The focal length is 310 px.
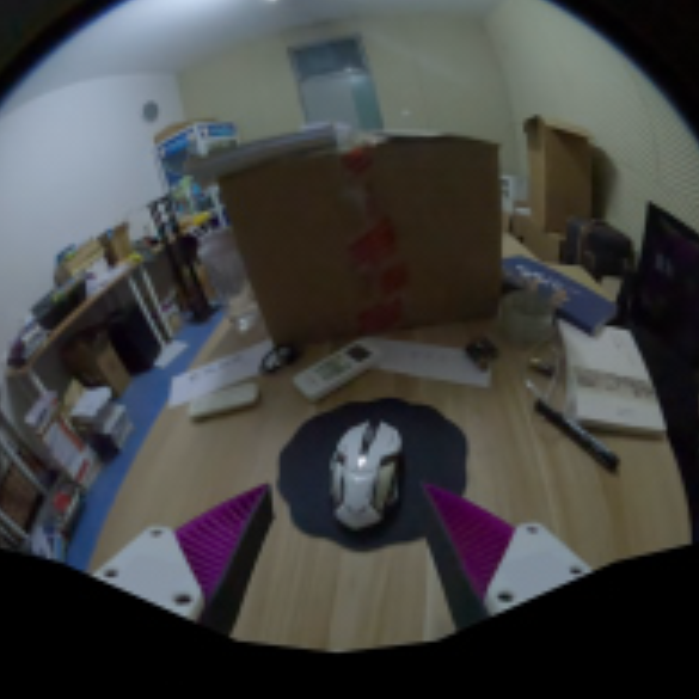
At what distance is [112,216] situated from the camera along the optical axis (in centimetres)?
199.6

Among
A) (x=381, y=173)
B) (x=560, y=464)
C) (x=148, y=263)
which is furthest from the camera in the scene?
(x=148, y=263)

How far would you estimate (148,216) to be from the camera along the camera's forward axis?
95.69 inches

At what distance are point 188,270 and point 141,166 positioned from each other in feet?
4.806

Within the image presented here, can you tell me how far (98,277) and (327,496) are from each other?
2266 millimetres

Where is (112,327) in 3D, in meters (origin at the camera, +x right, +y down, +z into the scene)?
(-1.618, -0.177, 1.697)

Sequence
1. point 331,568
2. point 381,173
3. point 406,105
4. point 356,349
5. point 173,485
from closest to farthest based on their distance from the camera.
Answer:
1. point 331,568
2. point 173,485
3. point 381,173
4. point 356,349
5. point 406,105

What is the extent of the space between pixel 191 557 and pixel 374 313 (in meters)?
0.467

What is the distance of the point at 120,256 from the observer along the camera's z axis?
5.948ft

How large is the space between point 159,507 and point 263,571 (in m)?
0.178

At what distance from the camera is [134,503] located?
0.315m

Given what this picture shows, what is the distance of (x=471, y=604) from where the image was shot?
61 mm

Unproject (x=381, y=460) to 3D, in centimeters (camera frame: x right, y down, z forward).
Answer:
(3.2, 10.8, 29.3)

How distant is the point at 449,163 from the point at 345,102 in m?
3.454

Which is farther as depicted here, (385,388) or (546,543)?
(385,388)

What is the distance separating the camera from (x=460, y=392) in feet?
1.304

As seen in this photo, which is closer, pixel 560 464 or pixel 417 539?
pixel 417 539

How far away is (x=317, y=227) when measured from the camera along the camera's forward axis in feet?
1.402

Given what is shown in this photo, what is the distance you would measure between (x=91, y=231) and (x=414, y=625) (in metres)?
2.977

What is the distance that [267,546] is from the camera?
0.265m

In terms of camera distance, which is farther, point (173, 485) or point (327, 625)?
point (173, 485)

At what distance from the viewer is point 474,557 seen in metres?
0.080

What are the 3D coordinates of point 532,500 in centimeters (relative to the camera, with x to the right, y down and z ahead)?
(19.2, 15.1, 25.5)
